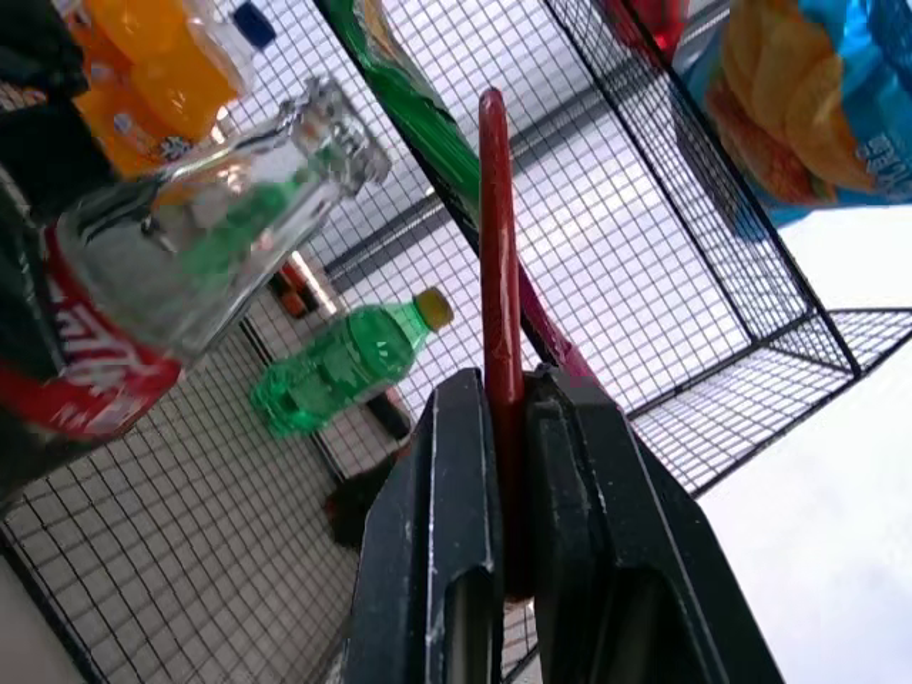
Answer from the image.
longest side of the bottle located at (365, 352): 15.9 centimeters
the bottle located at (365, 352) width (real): 5.9 centimeters
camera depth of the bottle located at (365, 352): 39.2 centimeters
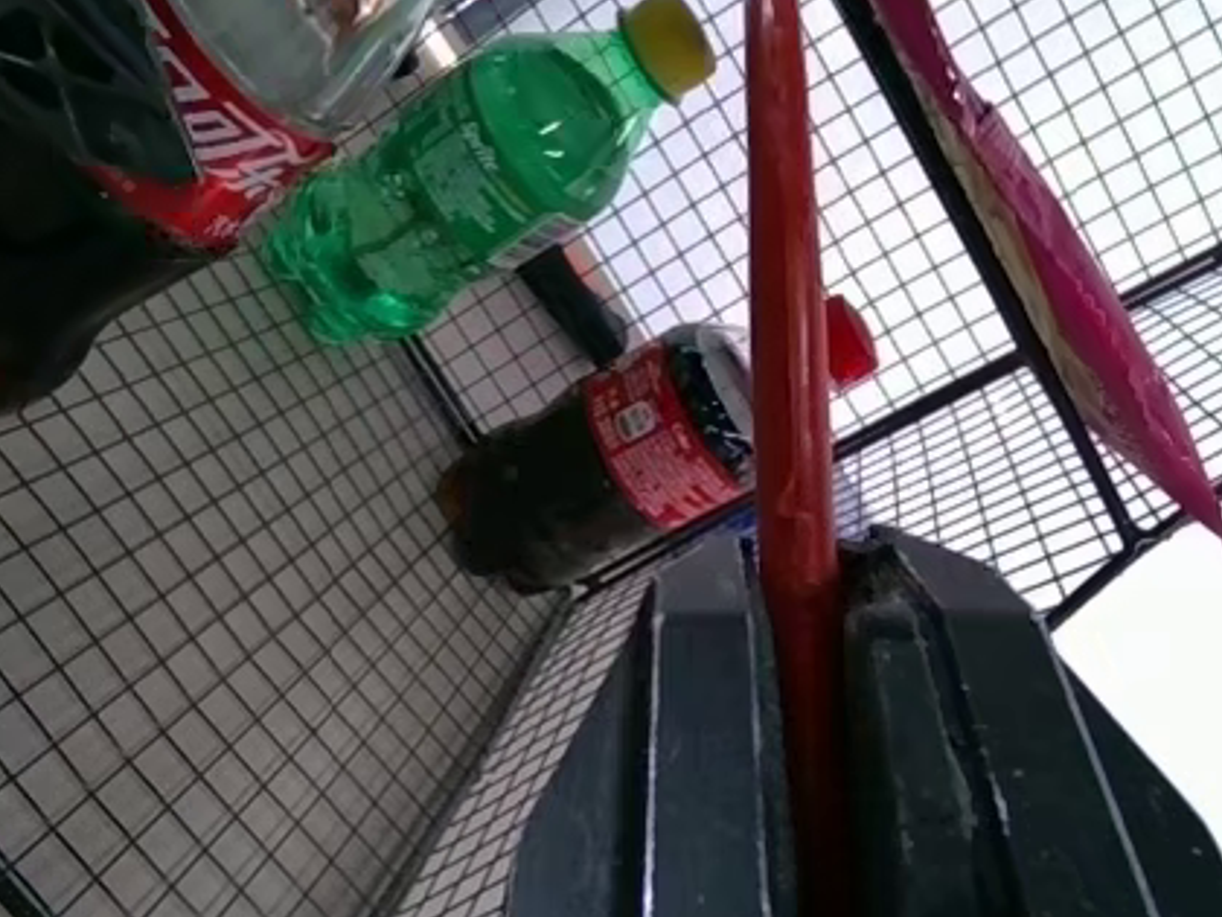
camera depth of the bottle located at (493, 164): 34.7 centimeters
